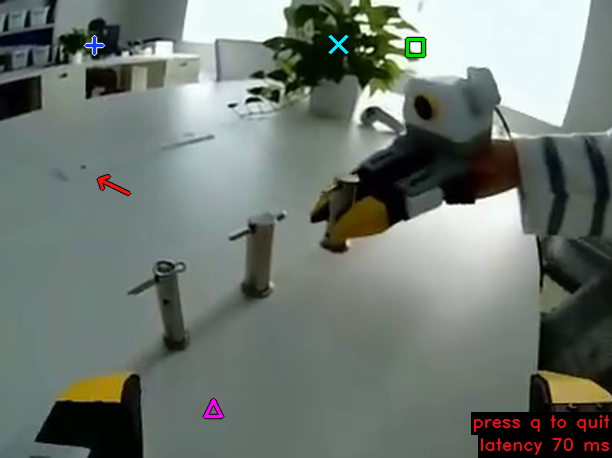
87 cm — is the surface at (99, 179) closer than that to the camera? yes
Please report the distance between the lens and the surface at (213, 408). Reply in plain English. I'd say 17.3 cm.
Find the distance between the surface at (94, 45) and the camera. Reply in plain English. Around 265.9 cm.
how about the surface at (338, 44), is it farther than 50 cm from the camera yes
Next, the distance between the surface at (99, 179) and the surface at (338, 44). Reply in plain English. About 67.6 cm.
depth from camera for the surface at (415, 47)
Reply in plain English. Depth: 221.6 cm.
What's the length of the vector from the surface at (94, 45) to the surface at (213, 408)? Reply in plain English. 384.9 cm or so.
